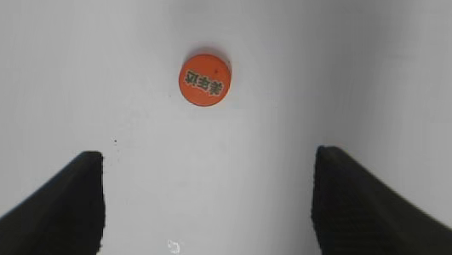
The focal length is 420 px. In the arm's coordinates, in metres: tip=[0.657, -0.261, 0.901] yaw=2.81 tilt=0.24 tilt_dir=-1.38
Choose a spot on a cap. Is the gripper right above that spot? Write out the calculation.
Cap: pixel (206, 80)
Where the gripper would land: (230, 94)
Offset right in the image: about -0.013 m
Offset up in the image: about 0.008 m
Image right, in the arm's axes = (cos(yaw), sin(yaw)) = (cos(2.81), sin(2.81)) = (-0.946, 0.326)
Image up, in the arm's axes = (-sin(yaw), cos(yaw)) = (-0.326, -0.946)
Move = offset right * image right + offset up * image up = -0.013 * (-0.946, 0.326) + 0.008 * (-0.326, -0.946) = (0.010, -0.012) m
Goal = tip + move = (0.657, -0.261) + (0.010, -0.012) = (0.667, -0.273) m
Distance to move = sqrt(0.010^2 + (-0.012)^2) = 0.016 m
Lined up (within 0.02 m)? 0.016 < 0.02, so yes
